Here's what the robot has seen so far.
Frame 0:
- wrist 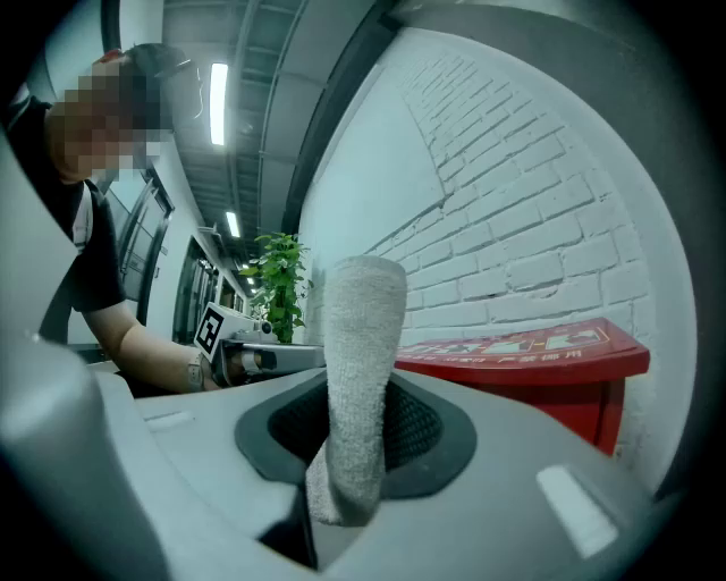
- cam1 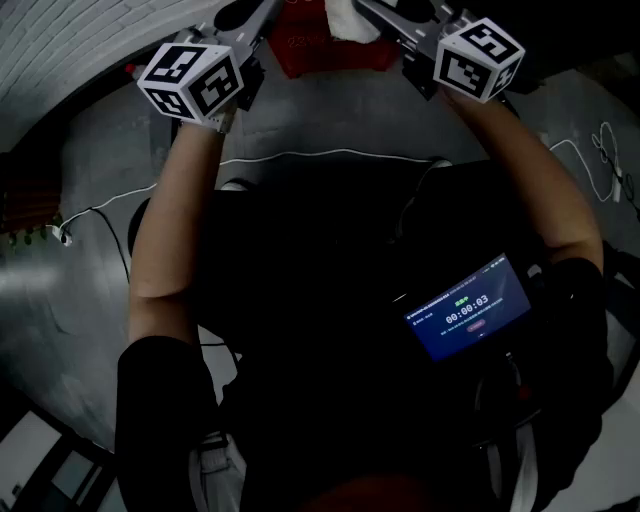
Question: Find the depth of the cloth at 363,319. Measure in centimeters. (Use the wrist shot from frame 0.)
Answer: 7.8 cm

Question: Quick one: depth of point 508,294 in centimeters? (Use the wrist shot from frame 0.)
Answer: 30.5 cm

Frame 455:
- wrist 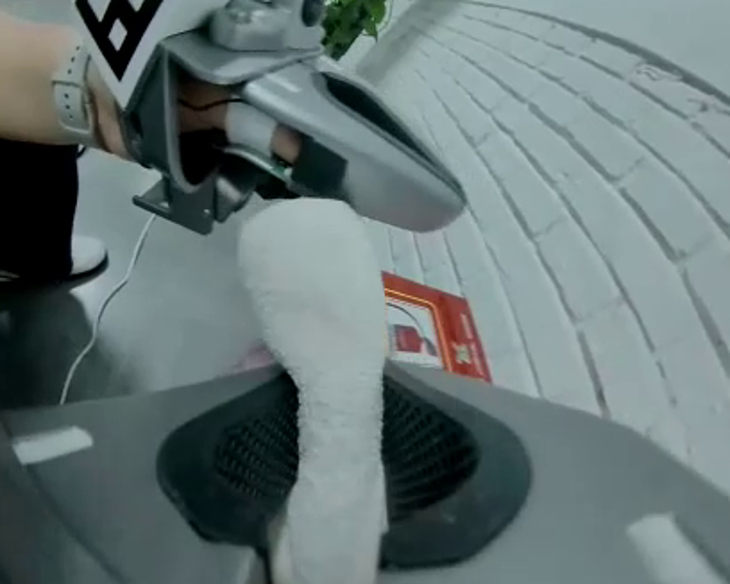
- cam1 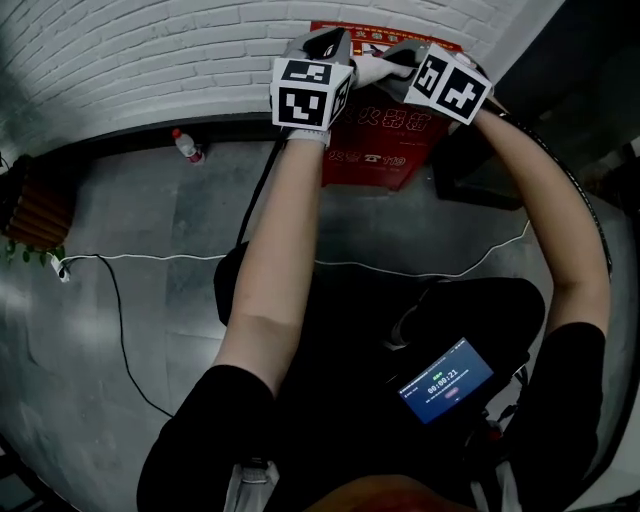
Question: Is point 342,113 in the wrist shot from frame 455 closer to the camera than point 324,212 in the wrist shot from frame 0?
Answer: yes

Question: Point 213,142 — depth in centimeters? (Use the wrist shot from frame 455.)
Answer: 9.2 cm

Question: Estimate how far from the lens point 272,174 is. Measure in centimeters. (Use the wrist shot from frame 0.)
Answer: 234.9 cm

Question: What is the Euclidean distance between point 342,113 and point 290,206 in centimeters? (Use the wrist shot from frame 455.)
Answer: 4.1 cm

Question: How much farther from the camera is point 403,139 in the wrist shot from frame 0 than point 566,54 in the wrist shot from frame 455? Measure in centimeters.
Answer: 35.6 cm

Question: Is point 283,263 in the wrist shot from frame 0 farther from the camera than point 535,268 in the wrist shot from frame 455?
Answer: yes

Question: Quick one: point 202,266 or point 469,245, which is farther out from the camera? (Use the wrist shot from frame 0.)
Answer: point 202,266

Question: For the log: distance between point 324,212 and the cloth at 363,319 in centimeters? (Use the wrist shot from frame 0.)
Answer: 174.1 cm

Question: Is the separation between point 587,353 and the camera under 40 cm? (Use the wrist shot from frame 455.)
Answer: yes

